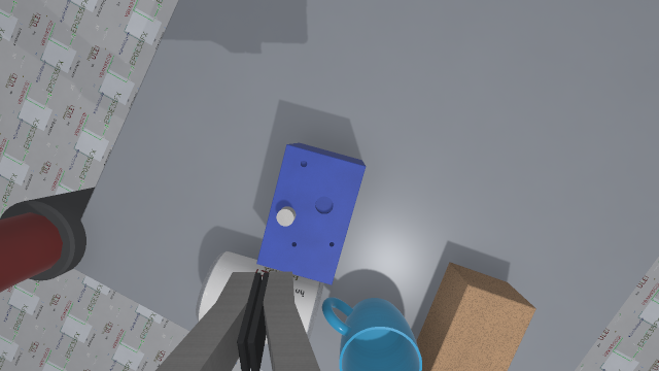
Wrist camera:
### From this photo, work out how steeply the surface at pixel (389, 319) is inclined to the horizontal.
89°

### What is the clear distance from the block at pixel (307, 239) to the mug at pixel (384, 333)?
3.4 cm

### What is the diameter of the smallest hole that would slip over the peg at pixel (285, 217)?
1.4 cm

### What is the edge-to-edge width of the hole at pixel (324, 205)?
1.5 cm

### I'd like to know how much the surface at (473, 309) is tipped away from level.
0°

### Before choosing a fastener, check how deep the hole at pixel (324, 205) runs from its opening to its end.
0.4 cm

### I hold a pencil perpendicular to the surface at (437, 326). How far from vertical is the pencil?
90°

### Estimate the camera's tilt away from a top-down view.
8°

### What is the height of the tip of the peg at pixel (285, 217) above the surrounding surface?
1.1 cm

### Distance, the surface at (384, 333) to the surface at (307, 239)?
16.8 cm

